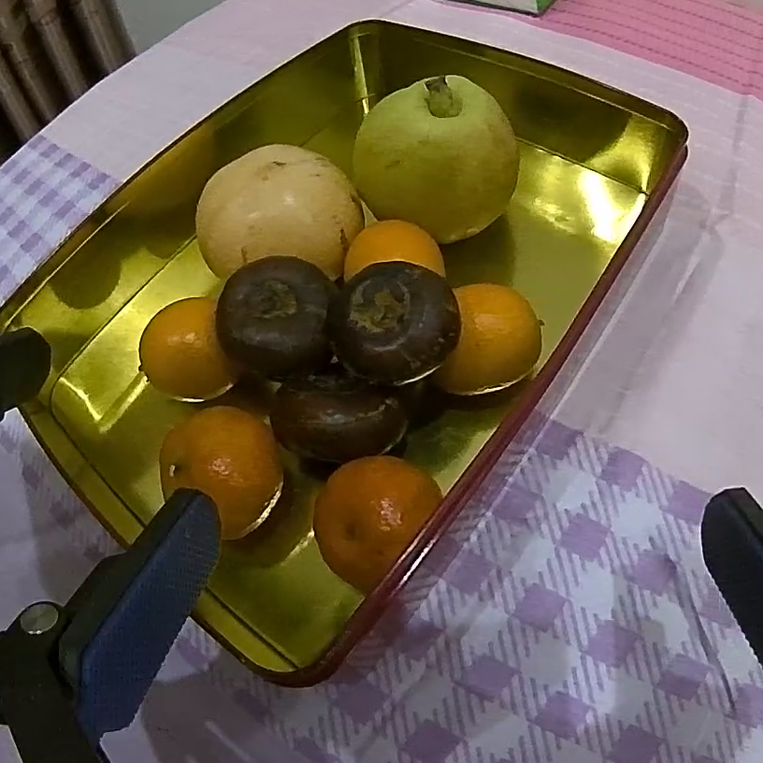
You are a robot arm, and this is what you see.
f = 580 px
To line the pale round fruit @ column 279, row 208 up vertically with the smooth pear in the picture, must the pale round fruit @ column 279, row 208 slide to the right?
Yes

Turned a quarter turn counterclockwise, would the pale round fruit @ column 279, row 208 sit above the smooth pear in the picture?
No

